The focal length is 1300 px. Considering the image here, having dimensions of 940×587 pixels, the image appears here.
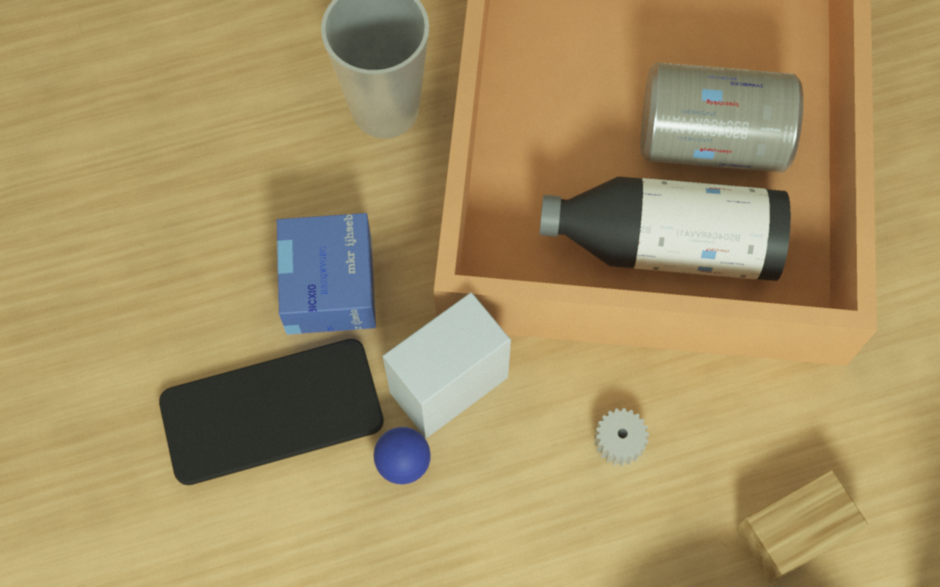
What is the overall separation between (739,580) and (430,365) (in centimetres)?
25.9

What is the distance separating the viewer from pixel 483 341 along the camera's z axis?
860mm

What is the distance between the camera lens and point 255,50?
104.1 centimetres

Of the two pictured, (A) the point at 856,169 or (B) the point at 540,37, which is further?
(B) the point at 540,37

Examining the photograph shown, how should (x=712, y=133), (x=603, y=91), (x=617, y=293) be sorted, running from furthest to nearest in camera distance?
1. (x=603, y=91)
2. (x=712, y=133)
3. (x=617, y=293)

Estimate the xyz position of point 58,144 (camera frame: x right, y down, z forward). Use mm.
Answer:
(-321, -116, 1010)

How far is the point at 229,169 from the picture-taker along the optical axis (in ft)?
3.288

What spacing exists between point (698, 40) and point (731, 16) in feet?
0.121

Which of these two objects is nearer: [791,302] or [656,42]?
[791,302]

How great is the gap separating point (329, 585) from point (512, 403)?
0.181 meters

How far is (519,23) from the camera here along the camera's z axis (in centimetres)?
104.7

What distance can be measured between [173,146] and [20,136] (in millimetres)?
121

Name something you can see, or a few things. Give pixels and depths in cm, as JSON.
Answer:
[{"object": "gear", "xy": [624, 429], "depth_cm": 90.5}, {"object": "box", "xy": [325, 274], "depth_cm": 92.2}]

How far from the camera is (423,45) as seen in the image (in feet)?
2.983

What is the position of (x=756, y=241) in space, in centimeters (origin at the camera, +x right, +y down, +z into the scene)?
(20.1, -3.6, 91.0)

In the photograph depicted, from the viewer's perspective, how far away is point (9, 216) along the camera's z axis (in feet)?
3.241

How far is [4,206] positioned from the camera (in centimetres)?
99.1

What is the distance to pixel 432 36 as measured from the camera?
3.431ft
